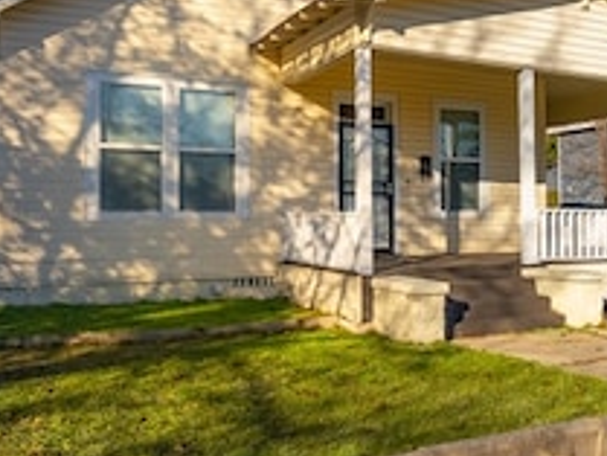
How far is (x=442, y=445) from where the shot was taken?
418cm

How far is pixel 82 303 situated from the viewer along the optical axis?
35.1ft

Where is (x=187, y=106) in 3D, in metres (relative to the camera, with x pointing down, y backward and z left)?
(-1.62, -11.04, 1.43)

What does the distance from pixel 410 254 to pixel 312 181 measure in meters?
1.77

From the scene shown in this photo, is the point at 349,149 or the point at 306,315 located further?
the point at 349,149

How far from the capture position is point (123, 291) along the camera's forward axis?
10844 millimetres

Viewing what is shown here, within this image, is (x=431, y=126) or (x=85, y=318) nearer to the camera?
(x=85, y=318)

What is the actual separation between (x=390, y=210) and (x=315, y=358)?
16.7ft

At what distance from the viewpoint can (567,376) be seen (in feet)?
19.4

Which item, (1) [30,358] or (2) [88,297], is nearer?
(1) [30,358]

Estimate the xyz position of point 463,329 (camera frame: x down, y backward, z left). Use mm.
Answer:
(1032, -8086, -1651)

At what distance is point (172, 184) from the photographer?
35.9ft

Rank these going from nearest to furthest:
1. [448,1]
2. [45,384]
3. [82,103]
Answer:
[45,384] < [448,1] < [82,103]

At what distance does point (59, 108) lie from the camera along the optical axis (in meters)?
10.7

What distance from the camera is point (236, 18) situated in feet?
36.9

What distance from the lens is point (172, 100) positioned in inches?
431

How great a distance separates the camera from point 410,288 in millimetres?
7690

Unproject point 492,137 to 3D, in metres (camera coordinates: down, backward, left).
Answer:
(-1.41, -12.30, -2.99)

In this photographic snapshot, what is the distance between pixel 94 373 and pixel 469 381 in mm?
2958

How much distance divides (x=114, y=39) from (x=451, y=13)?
4.39 m

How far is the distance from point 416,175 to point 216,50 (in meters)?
3.32

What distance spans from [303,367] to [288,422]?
5.17 feet

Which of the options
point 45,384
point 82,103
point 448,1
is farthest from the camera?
point 82,103
